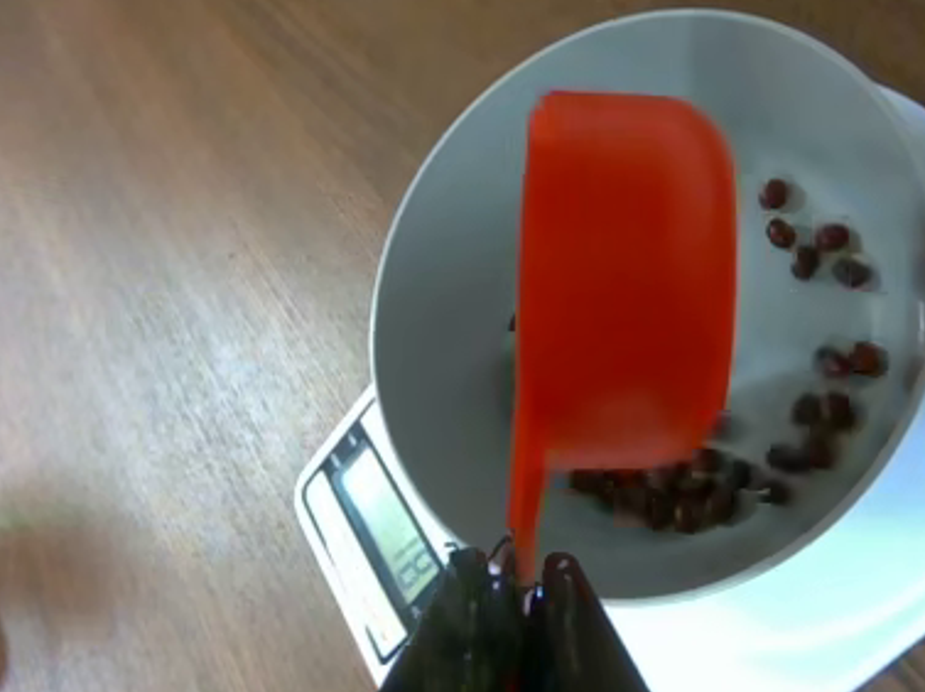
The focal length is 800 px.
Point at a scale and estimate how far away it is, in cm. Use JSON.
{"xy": [766, 646], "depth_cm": 17.4}
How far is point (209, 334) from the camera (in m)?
0.350
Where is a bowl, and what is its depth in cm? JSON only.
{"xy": [798, 109], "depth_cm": 16.8}
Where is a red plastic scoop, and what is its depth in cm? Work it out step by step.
Position in the image: (629, 187)
Endpoints: (518, 331), (732, 339)
Size in the image = √((732 - 518)² + (339 - 331)²) = 214 px
True size ≈ 2.9 cm
Depth = focal length · true size / size in the image = 800 · 2.9 / 214 = 10.8 cm
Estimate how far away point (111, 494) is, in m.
0.355
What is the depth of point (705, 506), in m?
0.177
